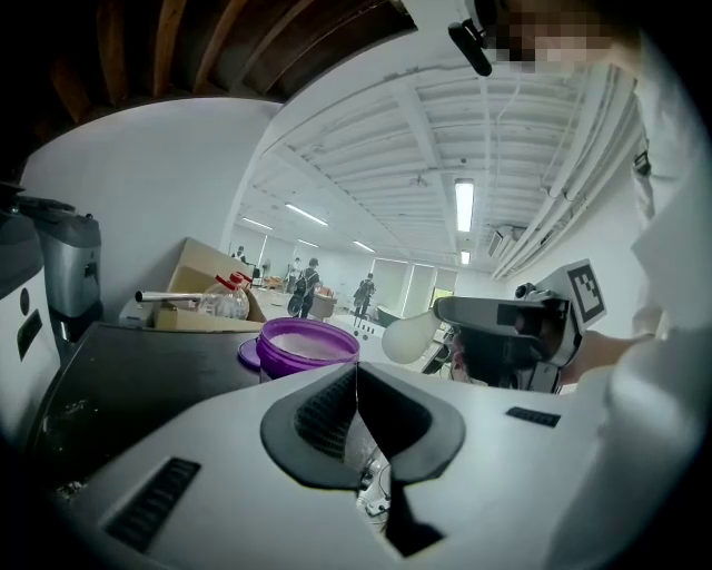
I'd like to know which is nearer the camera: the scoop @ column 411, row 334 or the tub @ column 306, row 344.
The scoop
